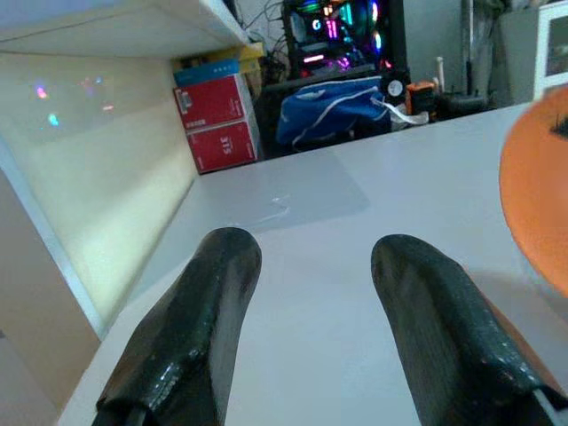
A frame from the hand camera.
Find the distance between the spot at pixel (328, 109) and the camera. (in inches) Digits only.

35.3

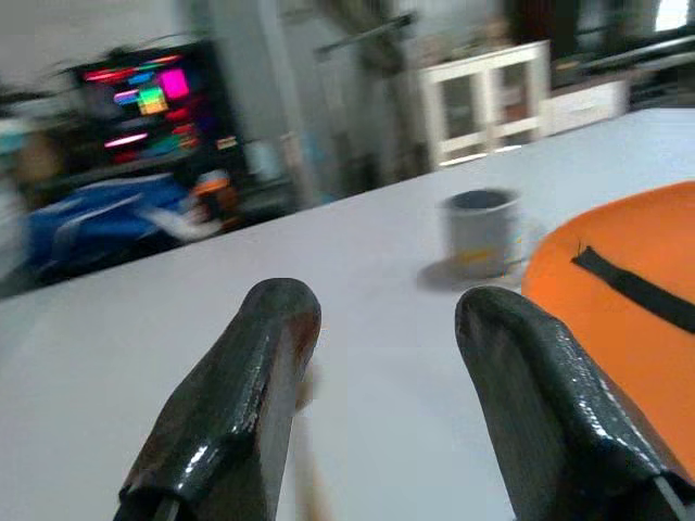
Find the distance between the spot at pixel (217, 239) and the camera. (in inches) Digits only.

31.0

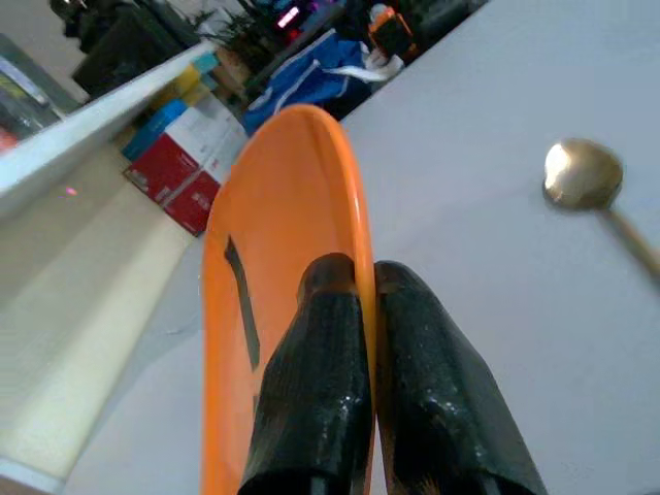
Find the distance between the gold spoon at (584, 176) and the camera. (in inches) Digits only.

10.3

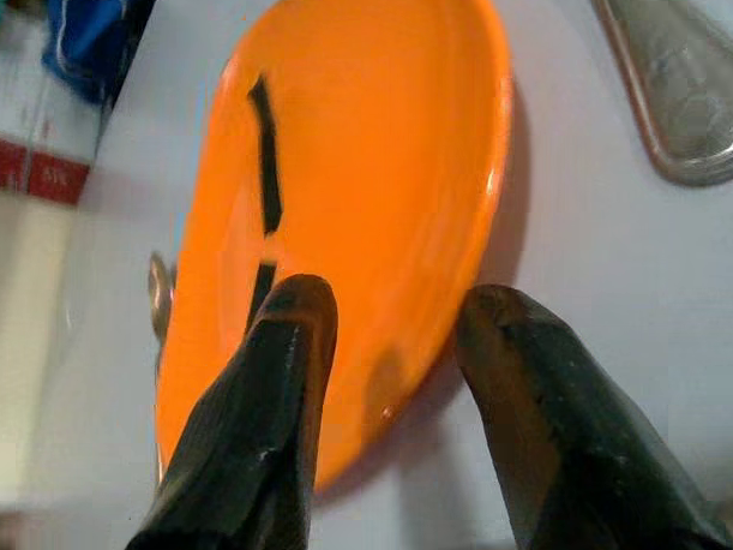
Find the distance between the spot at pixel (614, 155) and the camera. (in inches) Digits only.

4.2

